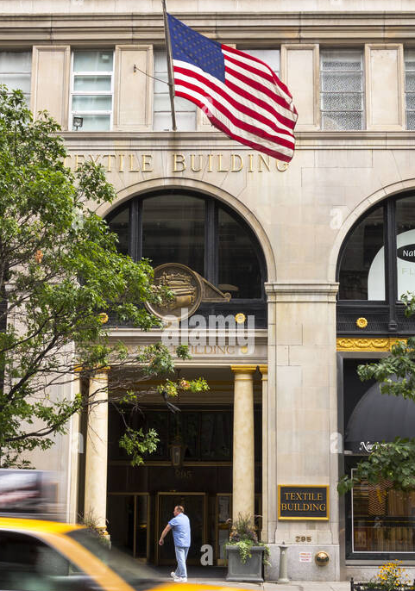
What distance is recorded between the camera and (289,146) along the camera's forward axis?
19.0 metres

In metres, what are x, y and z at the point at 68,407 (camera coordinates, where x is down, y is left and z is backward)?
(2.05, 2.52, -15.02)

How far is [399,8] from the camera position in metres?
22.7

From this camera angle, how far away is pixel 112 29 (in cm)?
2271

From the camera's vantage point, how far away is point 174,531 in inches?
676

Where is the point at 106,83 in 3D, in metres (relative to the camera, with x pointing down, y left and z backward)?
(-5.59, 2.69, -22.81)

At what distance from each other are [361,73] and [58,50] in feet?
26.5

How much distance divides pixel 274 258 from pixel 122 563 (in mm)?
14831

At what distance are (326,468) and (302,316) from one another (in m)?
3.79

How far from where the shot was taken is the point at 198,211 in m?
22.1

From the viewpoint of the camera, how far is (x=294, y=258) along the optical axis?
21141 mm

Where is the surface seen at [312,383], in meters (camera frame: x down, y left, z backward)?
(2.18, -2.58, -20.32)

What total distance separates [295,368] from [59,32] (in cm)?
1094

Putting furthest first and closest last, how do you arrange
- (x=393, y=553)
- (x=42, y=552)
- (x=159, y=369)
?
(x=393, y=553), (x=159, y=369), (x=42, y=552)

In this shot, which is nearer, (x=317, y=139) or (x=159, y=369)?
(x=159, y=369)

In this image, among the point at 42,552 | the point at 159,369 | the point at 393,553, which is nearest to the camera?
the point at 42,552

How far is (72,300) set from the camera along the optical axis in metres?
13.9

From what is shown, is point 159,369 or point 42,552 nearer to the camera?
point 42,552

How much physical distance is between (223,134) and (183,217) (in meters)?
2.35

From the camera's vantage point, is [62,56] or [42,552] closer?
[42,552]

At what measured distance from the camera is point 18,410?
1452 centimetres

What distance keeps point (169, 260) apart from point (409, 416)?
7351mm

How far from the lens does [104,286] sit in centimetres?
1453
